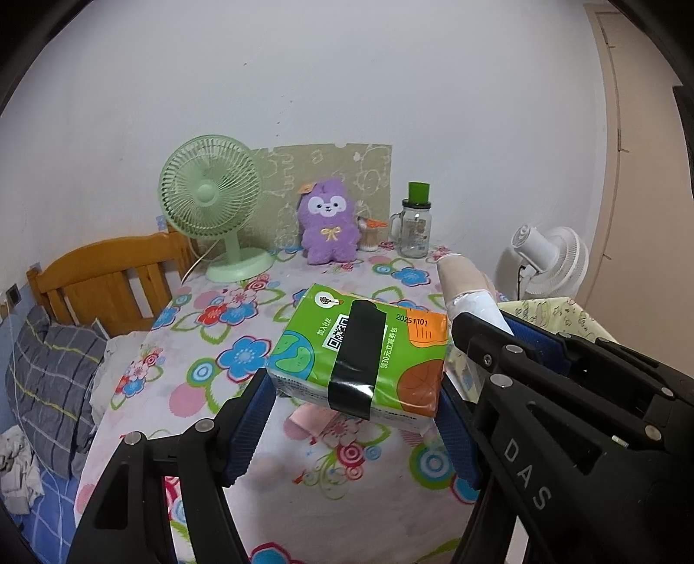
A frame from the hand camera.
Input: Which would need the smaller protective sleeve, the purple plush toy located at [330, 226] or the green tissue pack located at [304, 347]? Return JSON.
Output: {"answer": "the green tissue pack"}
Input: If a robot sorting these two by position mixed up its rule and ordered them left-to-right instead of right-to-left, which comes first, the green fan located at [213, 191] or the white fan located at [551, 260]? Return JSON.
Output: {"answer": "the green fan"}
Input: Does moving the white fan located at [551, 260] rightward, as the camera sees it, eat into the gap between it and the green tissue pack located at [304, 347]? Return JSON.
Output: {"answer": "no"}
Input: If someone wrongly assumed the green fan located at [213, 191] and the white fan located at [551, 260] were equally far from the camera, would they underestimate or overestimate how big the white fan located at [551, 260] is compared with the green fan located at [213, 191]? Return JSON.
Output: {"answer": "underestimate"}
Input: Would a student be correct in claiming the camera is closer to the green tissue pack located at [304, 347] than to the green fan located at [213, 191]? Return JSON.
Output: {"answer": "yes"}
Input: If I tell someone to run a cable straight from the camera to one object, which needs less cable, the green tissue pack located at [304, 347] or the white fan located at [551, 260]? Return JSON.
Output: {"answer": "the green tissue pack"}
